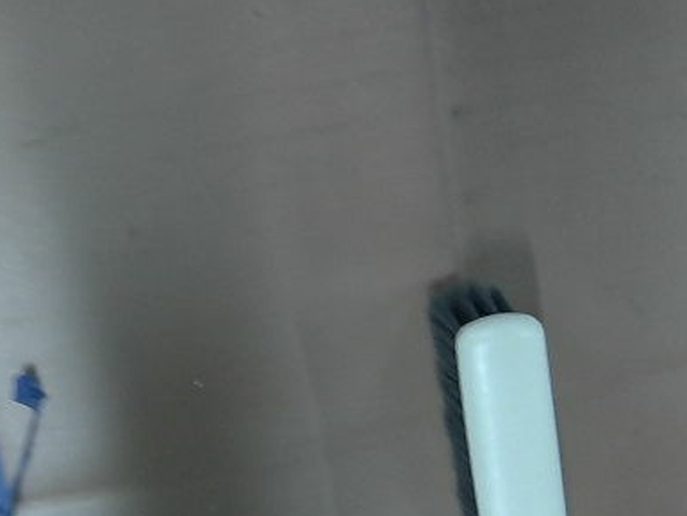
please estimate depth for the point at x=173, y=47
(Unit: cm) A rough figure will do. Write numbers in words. Thirty-seven centimetres.
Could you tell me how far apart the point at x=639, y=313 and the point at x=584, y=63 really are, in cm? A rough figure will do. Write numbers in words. Thirteen centimetres.
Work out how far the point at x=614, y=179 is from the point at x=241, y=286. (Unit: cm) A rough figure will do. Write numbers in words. Nineteen centimetres.
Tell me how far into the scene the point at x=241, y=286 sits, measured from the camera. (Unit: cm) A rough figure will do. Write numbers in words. Thirty-nine centimetres.
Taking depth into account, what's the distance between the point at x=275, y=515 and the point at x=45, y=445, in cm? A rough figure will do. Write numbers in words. Twelve centimetres.
